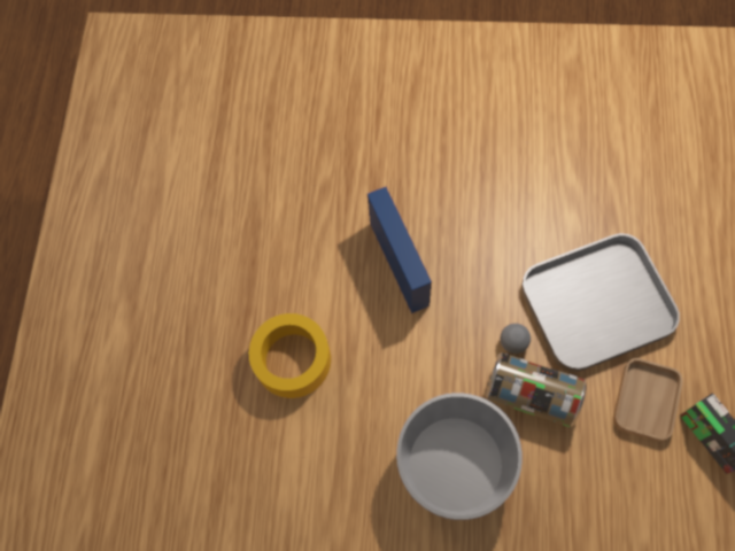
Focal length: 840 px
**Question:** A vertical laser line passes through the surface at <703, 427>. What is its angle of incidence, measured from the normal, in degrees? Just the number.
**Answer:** 90

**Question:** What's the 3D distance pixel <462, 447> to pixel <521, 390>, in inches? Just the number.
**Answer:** 5

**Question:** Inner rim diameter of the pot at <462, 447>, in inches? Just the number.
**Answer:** 6

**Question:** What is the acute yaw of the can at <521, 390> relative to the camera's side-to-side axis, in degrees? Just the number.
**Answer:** 20

